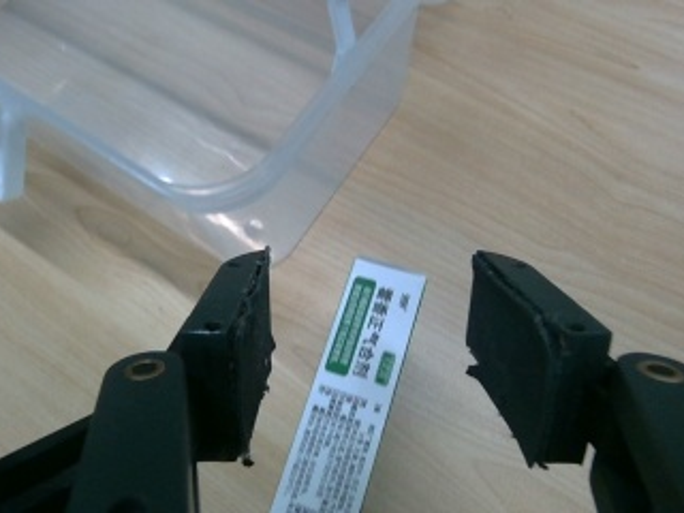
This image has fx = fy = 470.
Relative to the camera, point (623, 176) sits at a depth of 291 mm.
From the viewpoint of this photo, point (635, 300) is 262 mm away.
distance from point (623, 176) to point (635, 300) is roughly 80 mm
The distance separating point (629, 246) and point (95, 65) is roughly 375 mm.
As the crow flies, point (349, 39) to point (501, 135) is 142 mm.
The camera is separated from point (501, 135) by 303 mm.
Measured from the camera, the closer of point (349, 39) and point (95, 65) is point (349, 39).
